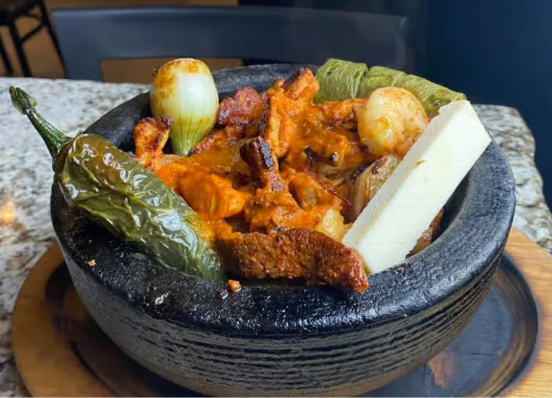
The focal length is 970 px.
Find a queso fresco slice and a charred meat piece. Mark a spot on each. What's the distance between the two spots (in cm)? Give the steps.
Queso fresco slice: at (419, 186), depth ≈ 41.2 cm
Charred meat piece: at (295, 257), depth ≈ 40.2 cm
Difference across the image ≈ 6.1 cm
Depth difference = 41.2 - 40.2 = 1.0 cm
Distance = √(difference across the image² + depth difference²) = √(6.1² + 1.0²) = 6.2 cm
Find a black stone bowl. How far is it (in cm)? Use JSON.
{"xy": [280, 313], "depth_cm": 38.5}
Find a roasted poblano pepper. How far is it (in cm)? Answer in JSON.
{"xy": [125, 196], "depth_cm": 41.3}
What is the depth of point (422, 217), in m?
0.418
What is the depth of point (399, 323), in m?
0.394
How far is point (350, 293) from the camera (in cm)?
39.1
